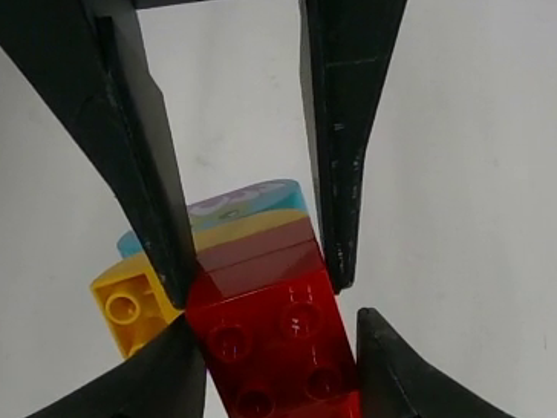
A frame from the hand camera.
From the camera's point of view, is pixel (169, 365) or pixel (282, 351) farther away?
Pixel (282, 351).
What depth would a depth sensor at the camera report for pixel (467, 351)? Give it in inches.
16.5 inches.
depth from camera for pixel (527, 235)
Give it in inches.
18.5 inches.
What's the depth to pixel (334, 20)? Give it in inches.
4.3 inches.
